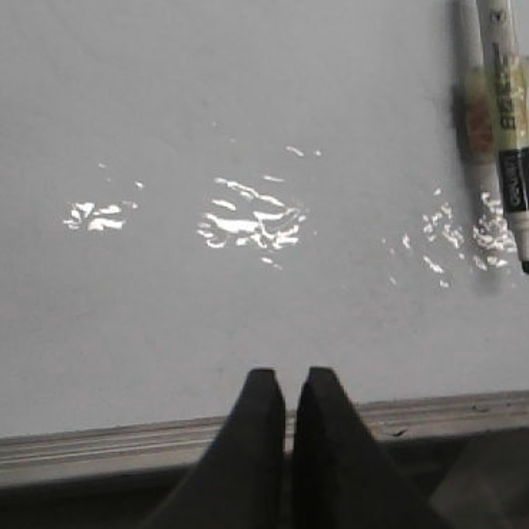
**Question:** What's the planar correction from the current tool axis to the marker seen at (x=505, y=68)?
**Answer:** Right: 93 mm / up: 26 mm

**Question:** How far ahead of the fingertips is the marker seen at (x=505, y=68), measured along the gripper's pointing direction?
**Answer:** 207 mm

